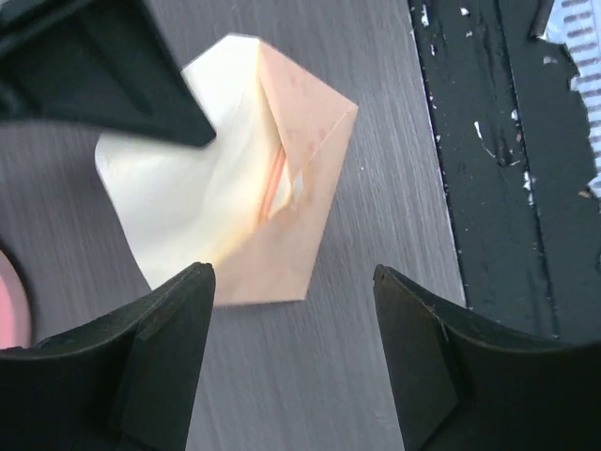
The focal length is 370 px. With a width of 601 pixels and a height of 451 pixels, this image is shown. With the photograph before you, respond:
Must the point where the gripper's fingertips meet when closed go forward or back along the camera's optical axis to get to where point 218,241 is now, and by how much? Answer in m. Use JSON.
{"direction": "forward", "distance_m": 0.049}

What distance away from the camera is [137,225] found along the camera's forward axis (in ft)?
0.59

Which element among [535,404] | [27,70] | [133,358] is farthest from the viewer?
[27,70]

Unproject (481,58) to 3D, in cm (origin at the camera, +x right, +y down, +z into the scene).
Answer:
(13.4, -12.6, 27.2)

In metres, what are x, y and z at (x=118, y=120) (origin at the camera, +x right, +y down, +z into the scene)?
(-0.078, -0.046, 0.156)

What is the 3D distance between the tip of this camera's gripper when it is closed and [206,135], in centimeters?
8.6

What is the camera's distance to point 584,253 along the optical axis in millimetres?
268

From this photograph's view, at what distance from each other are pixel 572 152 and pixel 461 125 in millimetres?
80

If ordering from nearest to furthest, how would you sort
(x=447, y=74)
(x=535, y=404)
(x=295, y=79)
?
1. (x=535, y=404)
2. (x=295, y=79)
3. (x=447, y=74)

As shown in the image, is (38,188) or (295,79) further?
(38,188)

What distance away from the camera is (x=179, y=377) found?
10.7cm

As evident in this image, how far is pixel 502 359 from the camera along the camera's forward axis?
5.8cm

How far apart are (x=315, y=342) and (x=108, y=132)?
218 millimetres

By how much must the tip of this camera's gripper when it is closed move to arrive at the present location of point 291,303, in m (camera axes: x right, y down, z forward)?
(-0.005, 0.045, 0.155)

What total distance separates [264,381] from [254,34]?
287mm

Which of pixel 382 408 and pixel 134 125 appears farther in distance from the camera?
pixel 382 408

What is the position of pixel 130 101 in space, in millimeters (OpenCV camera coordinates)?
(-74, -54, 159)

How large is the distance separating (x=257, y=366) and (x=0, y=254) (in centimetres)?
24.9

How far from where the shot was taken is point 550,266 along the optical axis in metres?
0.27

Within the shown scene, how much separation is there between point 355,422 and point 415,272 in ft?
0.44

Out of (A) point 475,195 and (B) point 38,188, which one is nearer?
(A) point 475,195

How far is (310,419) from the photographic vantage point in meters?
0.31

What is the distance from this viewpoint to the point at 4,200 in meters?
0.34

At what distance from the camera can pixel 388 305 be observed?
0.13 metres

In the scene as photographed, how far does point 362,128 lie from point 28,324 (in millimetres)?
338

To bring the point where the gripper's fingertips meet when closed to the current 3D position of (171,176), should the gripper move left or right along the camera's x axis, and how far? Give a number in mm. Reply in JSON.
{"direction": "left", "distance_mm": 61}

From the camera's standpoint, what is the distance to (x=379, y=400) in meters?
0.30
